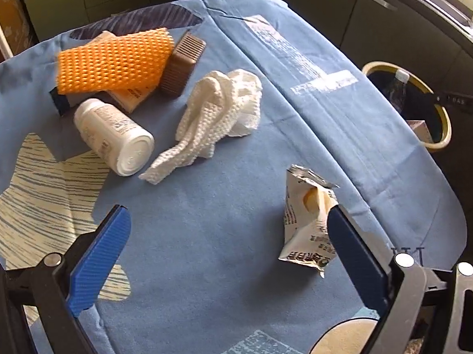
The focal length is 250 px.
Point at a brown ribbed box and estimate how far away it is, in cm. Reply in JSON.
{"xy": [181, 63], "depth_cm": 24.5}
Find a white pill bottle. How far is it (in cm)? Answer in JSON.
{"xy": [118, 140], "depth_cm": 19.7}
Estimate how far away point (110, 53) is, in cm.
24.7
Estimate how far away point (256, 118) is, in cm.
25.0
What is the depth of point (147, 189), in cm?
22.1
